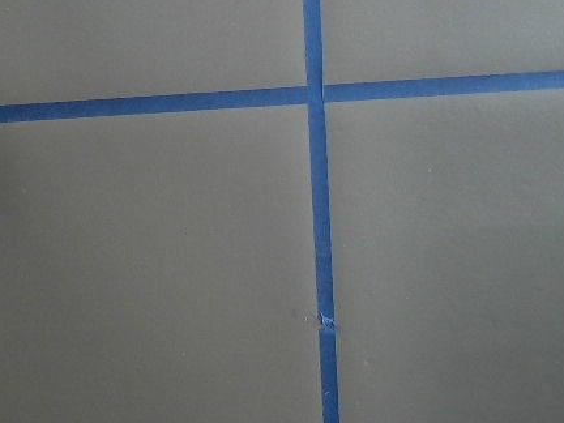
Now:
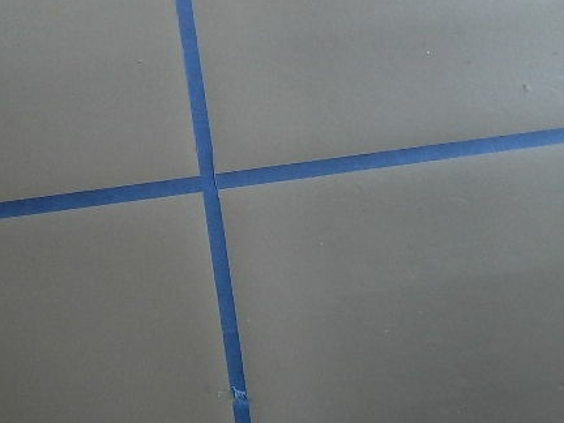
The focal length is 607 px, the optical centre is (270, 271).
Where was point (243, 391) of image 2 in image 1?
[331, 318]
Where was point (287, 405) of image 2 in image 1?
[375, 337]
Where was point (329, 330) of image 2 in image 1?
[428, 264]
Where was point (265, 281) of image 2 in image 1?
[365, 205]
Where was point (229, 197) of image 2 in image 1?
[335, 112]
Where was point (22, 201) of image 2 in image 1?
[120, 100]
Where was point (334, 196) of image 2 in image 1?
[449, 119]
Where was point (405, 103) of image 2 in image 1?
[539, 21]
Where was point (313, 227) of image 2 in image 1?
[423, 152]
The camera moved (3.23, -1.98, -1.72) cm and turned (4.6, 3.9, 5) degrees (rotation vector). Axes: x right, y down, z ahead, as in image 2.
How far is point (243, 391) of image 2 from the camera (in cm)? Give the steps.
Same point in image 1: (331, 318)
Lens distortion: small
Corrected for the turn = (331, 318) rotated by (-4.6, -3.9, -5) degrees = (296, 363)
Shift in x = 296 − 243 = 53 px
Pixels from centre = 296 − 270 = 26 px
Depth = (focal length × move right − pixels from centre × move ahead) / shift = (607 × 3.23 − 26 × (-1.72)) / 53 = (1960.61 − (-44.72)) / 53 = 2005.33 / 53 = 37.8 cm
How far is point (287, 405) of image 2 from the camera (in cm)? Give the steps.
Same point in image 1: (375, 337)
Lens distortion: small
Corrected for the turn = (375, 337) rotated by (-4.6, -3.9, -5) degrees = (341, 378)
Shift in x = 341 − 287 = 54 px
Pixels from centre = 341 − 270 = 71 px
Depth = (focal length × move right − pixels from centre × move ahead) / shift = (607 × 3.23 − 71 × (-1.72)) / 54 = (1960.61 − (-122.12)) / 54 = 2082.73 / 54 = 38.6 cm
